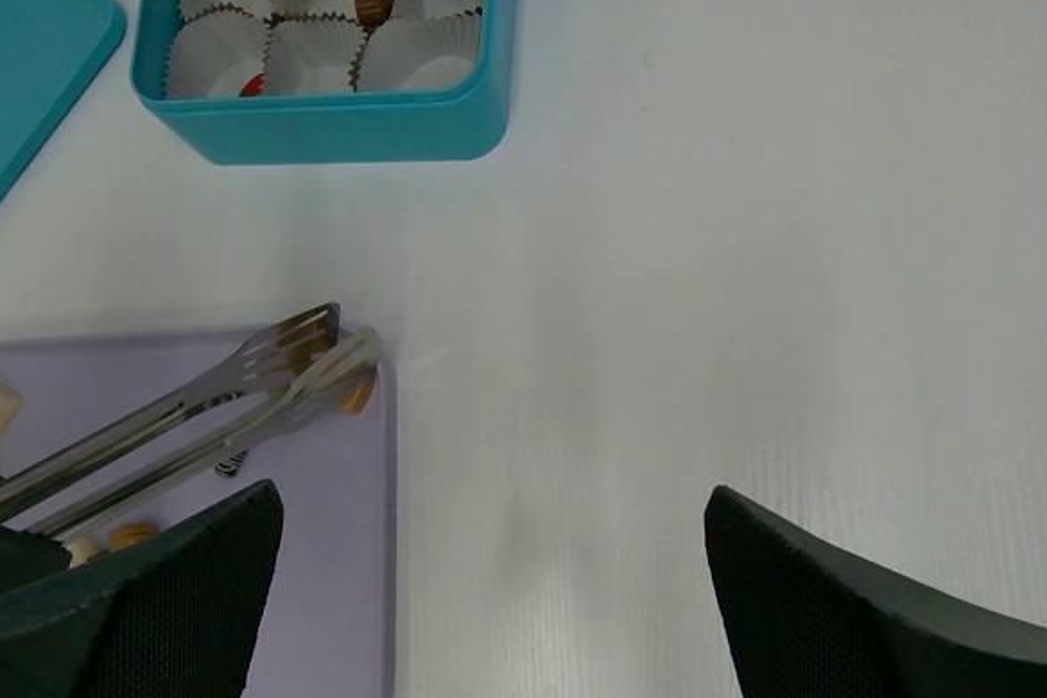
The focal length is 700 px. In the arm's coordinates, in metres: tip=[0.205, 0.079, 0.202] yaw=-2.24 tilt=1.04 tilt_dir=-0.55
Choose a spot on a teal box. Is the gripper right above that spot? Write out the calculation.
Teal box: at (458, 122)
Going straight down, the gripper lands at: (572, 516)
Offset right in the picture: about -0.051 m
Offset up in the picture: about 0.187 m
Picture right, in the arm's axes = (cos(yaw), sin(yaw)) = (cos(-2.24), sin(-2.24)) = (-0.620, -0.784)
Picture up, in the arm's axes = (-sin(yaw), cos(yaw)) = (0.784, -0.620)
Move = offset right * picture right + offset up * picture up = -0.051 * (-0.620, -0.784) + 0.187 * (0.784, -0.620) = (0.178, -0.076) m
Goal = tip + move = (0.205, 0.079) + (0.178, -0.076) = (0.383, 0.003) m
Distance to move = sqrt(0.178^2 + (-0.076)^2) = 0.194 m
Lined up (within 0.02 m)? 0.194 >= 0.02, so no
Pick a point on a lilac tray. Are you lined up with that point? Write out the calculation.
Lilac tray: at (318, 691)
Going straight down, the gripper lands at: (572, 516)
Offset right in the picture: about -0.125 m
Offset up in the picture: about -0.086 m
Picture right, in the arm's axes = (cos(yaw), sin(yaw)) = (cos(-2.24), sin(-2.24)) = (-0.620, -0.784)
Picture up, in the arm's axes = (-sin(yaw), cos(yaw)) = (0.784, -0.620)
Move = offset right * picture right + offset up * picture up = -0.125 * (-0.620, -0.784) + (-0.086) * (0.784, -0.620) = (0.010, 0.151) m
Goal = tip + move = (0.205, 0.079) + (0.010, 0.151) = (0.215, 0.230) m
Distance to move = sqrt(0.010^2 + 0.151^2) = 0.151 m
Lined up (within 0.02 m)? 0.151 >= 0.02, so no
